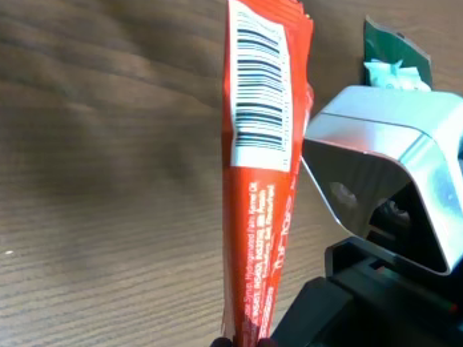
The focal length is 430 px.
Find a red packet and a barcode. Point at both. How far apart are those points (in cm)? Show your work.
Red packet: at (269, 24), depth: about 8.4 cm
Barcode: at (260, 76), depth: about 8.2 cm
Offset across the image: about 1.1 cm
Depth offset = 8.4 - 8.2 = 0.2 cm
Total distance = sqrt(offset across the image^2 + depth offset^2) = sqrt(1.1^2 + 0.2^2) = 1.1 cm
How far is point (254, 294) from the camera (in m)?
0.081
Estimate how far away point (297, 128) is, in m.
0.087
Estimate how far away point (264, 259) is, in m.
0.082
